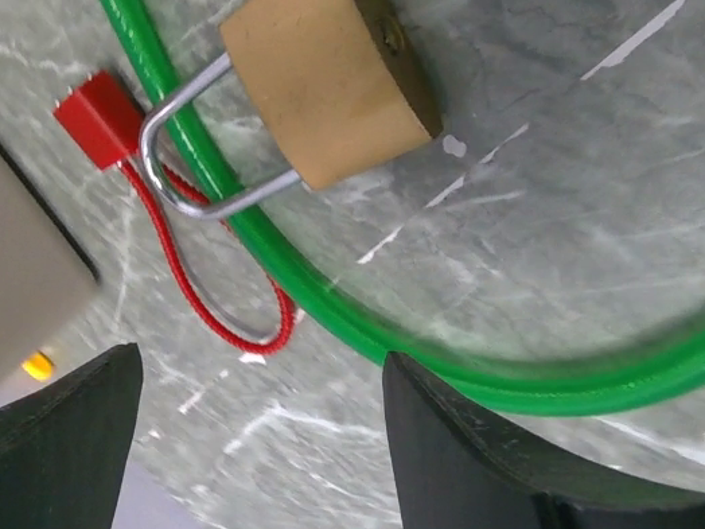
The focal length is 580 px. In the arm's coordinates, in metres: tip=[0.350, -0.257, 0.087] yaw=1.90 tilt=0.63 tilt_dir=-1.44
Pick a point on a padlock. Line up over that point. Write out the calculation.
Padlock: pixel (322, 58)
Spot straight below the gripper: (398, 223)
Error right in the picture ~ -0.020 m
Error up in the picture ~ 0.055 m
Picture right, in the arm's axes = (cos(yaw), sin(yaw)) = (cos(1.90), sin(1.90)) = (-0.323, 0.946)
Picture up, in the arm's axes = (-sin(yaw), cos(yaw)) = (-0.946, -0.323)
Move = error right * picture right + error up * picture up = -0.020 * (-0.323, 0.946) + 0.055 * (-0.946, -0.323) = (-0.046, -0.037) m
New position = tip + move = (0.350, -0.257) + (-0.046, -0.037) = (0.304, -0.294) m
Length of the move = sqrt((-0.046)**2 + (-0.037)**2) = 0.059 m
Already lined up (within 0.02 m)? 0.059 >= 0.02, so no
